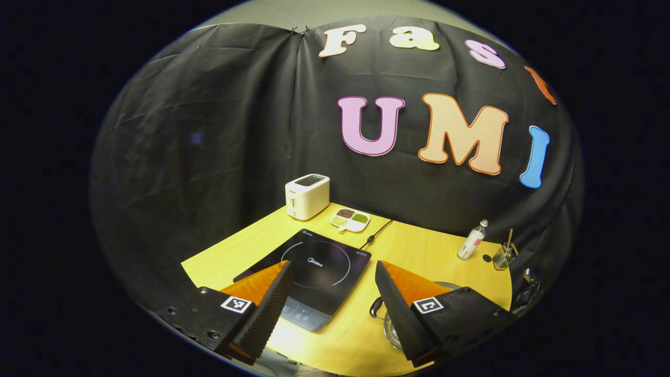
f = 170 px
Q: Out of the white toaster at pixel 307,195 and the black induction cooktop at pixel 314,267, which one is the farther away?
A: the white toaster
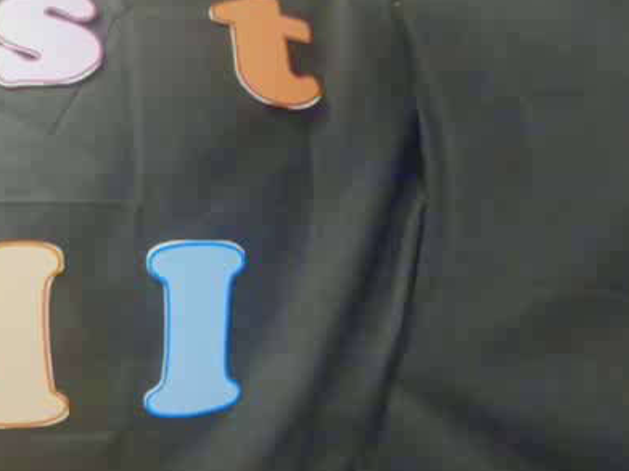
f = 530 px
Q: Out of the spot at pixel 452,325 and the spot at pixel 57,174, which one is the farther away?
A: the spot at pixel 452,325
